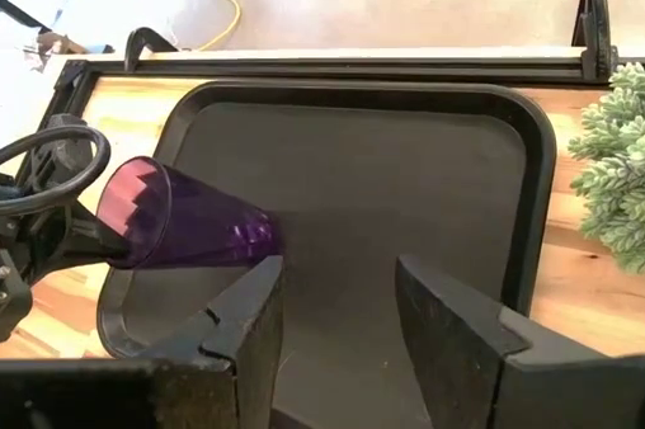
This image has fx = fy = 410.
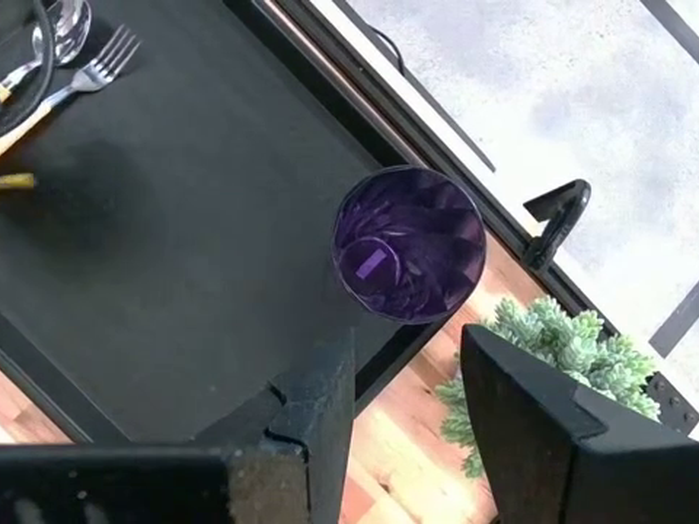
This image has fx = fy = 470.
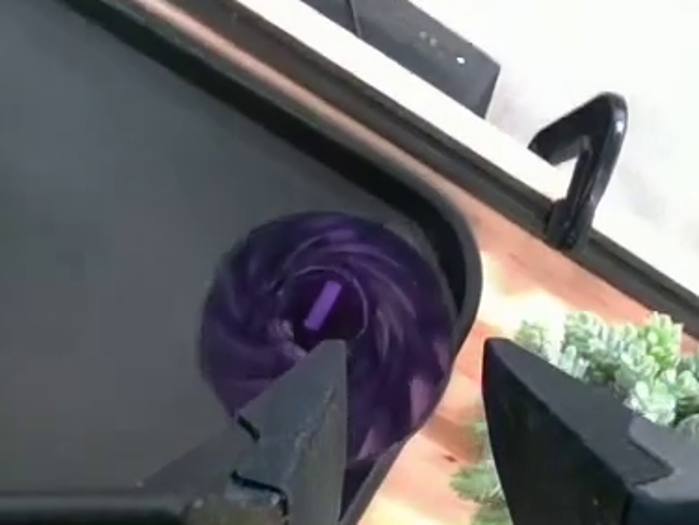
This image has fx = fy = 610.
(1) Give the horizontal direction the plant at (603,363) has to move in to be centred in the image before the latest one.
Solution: Left.
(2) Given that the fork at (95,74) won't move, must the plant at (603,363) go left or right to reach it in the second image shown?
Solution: Left.
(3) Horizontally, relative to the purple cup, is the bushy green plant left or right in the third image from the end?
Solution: Right.
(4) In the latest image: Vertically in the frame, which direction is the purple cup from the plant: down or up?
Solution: Up.
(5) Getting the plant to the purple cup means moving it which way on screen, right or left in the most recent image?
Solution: Left.
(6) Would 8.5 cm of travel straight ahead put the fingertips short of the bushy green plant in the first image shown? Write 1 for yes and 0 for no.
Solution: 1
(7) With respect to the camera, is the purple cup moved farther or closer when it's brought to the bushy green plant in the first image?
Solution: Closer.
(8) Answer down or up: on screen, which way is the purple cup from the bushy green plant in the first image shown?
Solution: Down.
